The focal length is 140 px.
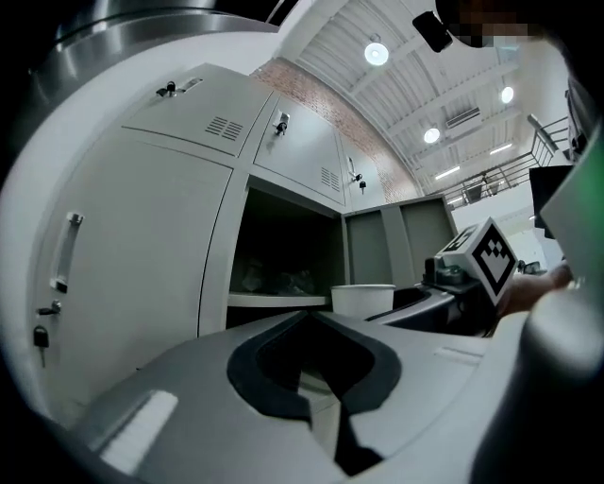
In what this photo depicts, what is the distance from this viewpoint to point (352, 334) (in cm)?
6.6

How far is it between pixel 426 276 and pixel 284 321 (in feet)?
0.616

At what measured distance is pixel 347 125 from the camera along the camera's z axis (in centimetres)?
180.7

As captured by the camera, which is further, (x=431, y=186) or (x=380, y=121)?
(x=431, y=186)

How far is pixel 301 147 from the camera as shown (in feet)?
1.144

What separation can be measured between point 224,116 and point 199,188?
0.669 ft

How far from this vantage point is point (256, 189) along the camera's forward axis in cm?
27.1

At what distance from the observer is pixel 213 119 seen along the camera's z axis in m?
0.219

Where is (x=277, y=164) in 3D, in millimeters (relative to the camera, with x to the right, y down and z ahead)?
(-55, -166, 287)

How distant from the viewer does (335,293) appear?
15.6 centimetres

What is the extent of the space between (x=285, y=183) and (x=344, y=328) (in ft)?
0.911

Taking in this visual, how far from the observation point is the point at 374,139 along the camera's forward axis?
2.374 meters

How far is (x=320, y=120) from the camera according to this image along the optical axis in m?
0.471

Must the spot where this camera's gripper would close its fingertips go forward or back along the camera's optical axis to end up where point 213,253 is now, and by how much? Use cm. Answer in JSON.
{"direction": "forward", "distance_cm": 6.9}

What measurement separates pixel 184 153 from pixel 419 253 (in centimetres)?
49.0

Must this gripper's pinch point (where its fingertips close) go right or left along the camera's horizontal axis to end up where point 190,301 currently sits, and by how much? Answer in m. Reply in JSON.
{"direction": "left", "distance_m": 0.151}

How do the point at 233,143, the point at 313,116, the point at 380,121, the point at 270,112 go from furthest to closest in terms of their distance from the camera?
the point at 380,121 > the point at 313,116 > the point at 270,112 > the point at 233,143

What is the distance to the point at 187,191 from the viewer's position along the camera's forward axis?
0.566ft

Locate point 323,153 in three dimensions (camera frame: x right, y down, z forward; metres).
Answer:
(0.063, -0.269, 0.401)

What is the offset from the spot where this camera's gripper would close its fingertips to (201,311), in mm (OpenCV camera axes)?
(-139, 39, 40)

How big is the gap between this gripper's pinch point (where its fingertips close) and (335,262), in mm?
252

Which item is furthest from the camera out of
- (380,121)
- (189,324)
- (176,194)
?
(380,121)

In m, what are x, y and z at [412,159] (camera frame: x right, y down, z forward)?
(3.255, -2.388, 3.252)

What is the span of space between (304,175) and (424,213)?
11.64 inches

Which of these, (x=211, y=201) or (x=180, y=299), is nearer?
(x=180, y=299)

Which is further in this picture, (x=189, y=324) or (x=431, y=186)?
(x=431, y=186)

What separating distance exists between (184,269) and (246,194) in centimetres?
16.8
